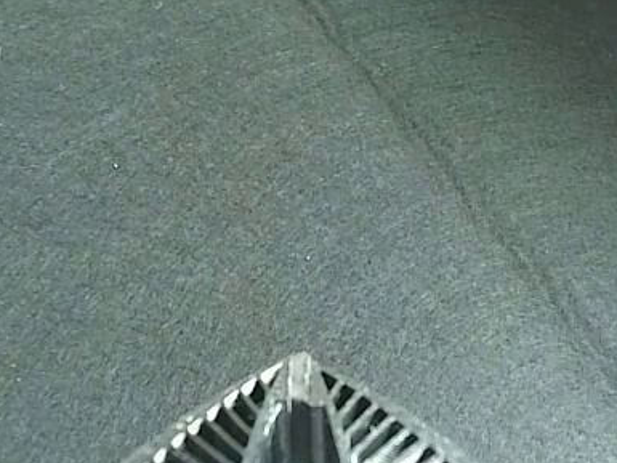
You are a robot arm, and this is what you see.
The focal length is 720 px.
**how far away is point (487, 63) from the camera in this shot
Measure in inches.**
Roughly 12.1 in

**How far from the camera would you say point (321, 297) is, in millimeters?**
Roughly 222 mm

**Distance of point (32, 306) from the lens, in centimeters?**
Roughly 21.0 cm

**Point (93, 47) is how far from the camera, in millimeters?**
Roughly 281 mm

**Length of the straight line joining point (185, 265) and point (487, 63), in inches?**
Roughly 6.5 in

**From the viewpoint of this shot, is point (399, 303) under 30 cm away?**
Yes

